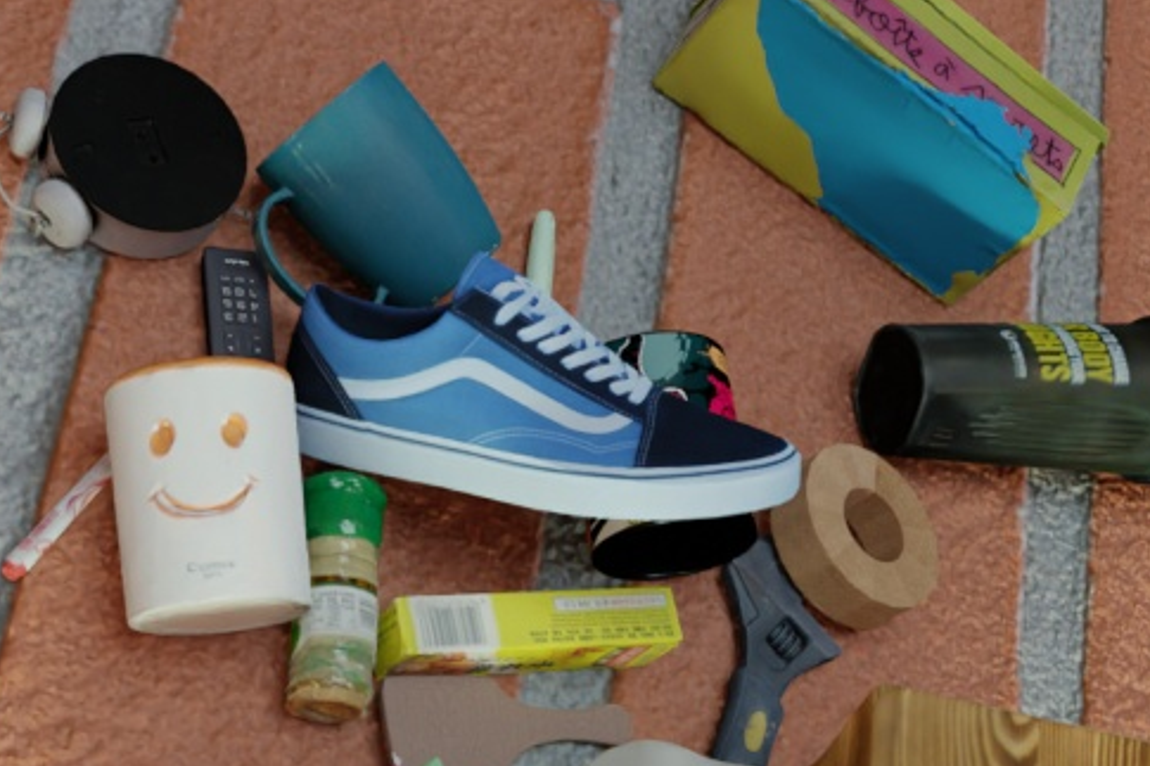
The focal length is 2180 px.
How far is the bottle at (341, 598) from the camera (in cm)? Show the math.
Endpoints: (349, 470), (325, 723)
Actual size ≈ 11.5 cm
Apparent size = √((349 − 325)² + (723 − 470)²) = 254 px
Distance = focal length × actual size ÷ apparent size = 2180 × 11.5 ÷ 254 = 98.7 cm
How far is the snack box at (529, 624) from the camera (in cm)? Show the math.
Endpoints: (379, 636), (681, 626)
Actual size ≈ 14.2 cm
Apparent size = √((681 − 379)² + (636 − 626)²) = 302 px
Distance = focal length × actual size ÷ apparent size = 2180 × 14.2 ÷ 302 = 102.5 cm
